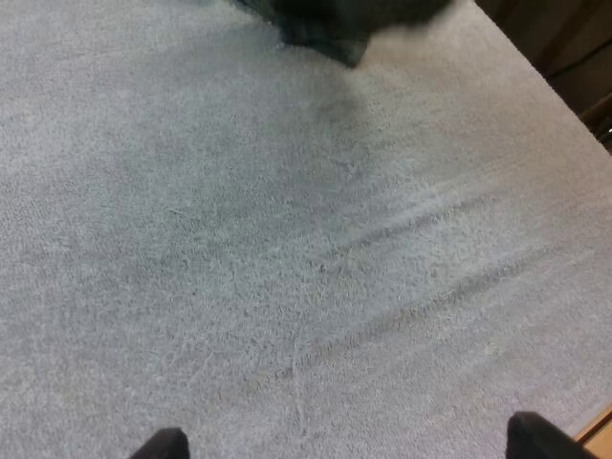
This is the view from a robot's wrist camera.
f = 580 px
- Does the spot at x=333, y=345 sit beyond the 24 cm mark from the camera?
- yes
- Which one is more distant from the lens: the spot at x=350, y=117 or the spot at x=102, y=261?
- the spot at x=350, y=117
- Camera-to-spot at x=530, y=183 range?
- 55.2 cm
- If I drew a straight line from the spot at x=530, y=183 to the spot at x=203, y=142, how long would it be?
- 30.8 cm
